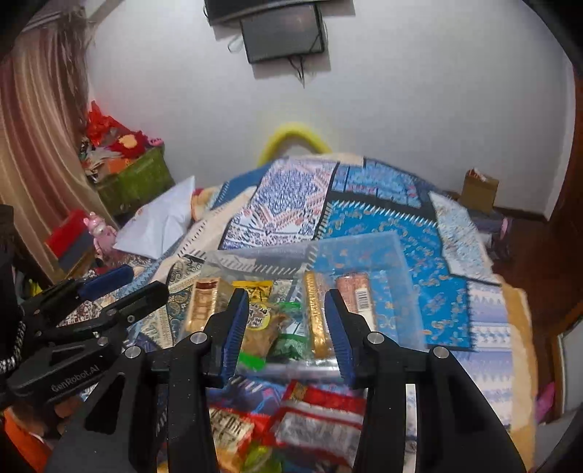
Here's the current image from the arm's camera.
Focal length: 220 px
Depth reading at the spot at [308, 63]?
Approximately 88 centimetres.
In this picture, how far from the camera is the brown cracker sleeve seen at [358, 295]?
I'd estimate 26 centimetres.
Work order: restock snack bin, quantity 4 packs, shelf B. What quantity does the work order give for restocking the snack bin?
4 packs
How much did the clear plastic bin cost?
The photo can't show what the bin cost.
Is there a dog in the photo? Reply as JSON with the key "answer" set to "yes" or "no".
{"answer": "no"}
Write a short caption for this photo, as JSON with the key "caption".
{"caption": "A black gripper reaches toward packaged items on a patterned patchwork cloth"}
